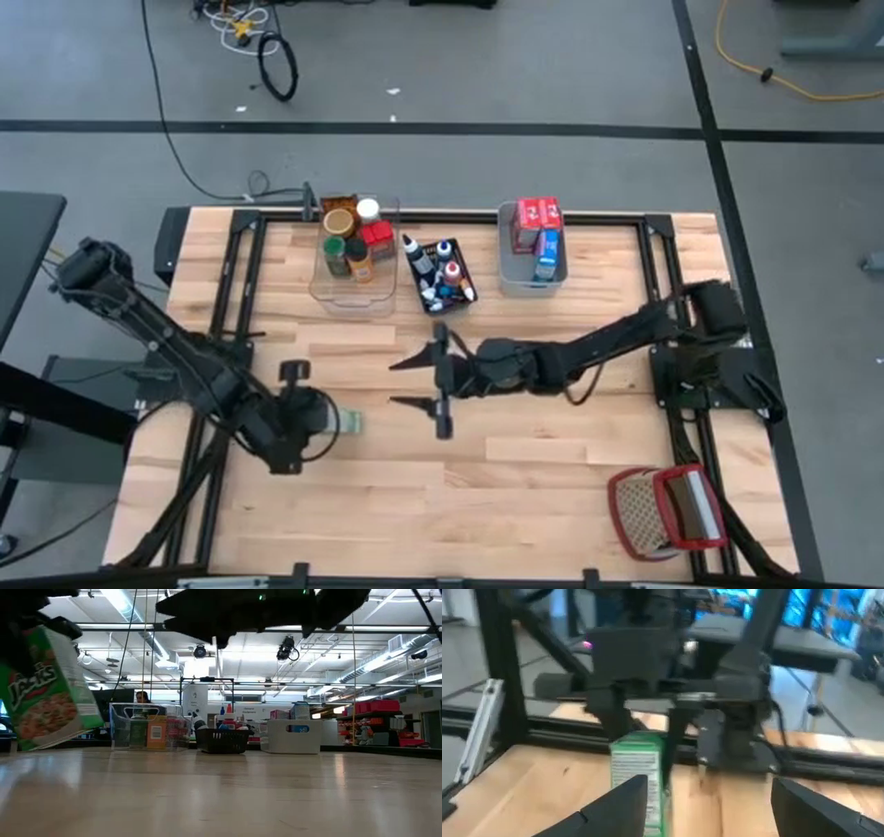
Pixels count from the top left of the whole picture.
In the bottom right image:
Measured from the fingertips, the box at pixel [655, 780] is 0.13 metres away.
